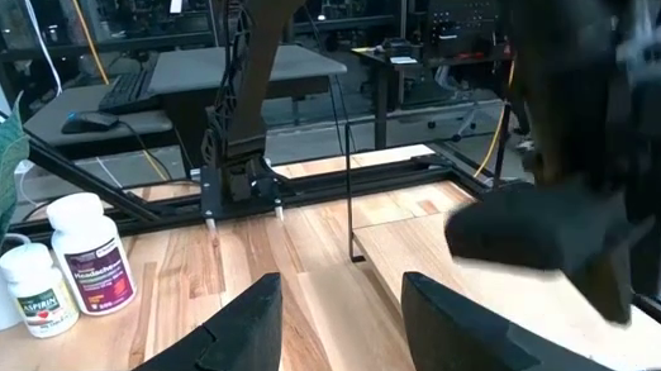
Coming at the small white-capped medicine bottle located at (x=86, y=242) from the side opposite the gripper: is that from the left or right in the image?
Answer: left
Turned upside down by a half turn, would the image show the white cap located at (x=27, y=260) in its left half?
Answer: no
In the picture, is moving to the white cap located at (x=27, y=260) from the centre a move towards or away from the right edge?
Answer: away from
